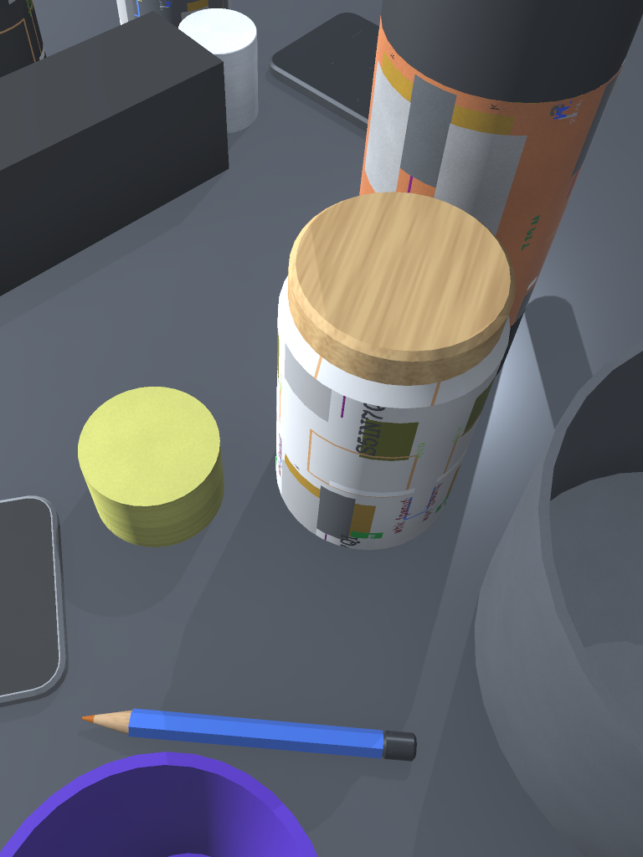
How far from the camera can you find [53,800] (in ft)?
0.629

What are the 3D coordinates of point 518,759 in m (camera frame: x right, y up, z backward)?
(0.065, -0.109, -0.268)

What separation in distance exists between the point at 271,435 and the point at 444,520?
8.0cm

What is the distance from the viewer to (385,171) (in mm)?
275

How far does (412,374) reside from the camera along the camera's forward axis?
0.727 ft

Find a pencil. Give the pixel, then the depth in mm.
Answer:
[260, 733], 271 mm

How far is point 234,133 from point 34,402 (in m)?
0.196

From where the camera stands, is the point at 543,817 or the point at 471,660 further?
the point at 471,660

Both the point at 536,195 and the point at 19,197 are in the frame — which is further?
the point at 19,197

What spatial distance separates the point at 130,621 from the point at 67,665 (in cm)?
2.6

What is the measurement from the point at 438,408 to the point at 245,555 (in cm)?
11.6

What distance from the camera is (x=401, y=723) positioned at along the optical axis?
0.284 meters

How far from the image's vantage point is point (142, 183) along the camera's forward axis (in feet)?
1.295

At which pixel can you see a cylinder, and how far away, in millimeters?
(153, 465), 294 millimeters

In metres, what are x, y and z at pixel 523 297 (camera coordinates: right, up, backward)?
(0.079, 0.051, -0.318)

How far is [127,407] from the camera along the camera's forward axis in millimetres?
307

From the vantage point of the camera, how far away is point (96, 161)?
1.198ft

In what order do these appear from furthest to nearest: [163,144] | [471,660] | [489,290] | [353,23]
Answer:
[353,23] → [163,144] → [471,660] → [489,290]

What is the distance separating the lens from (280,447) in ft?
0.968
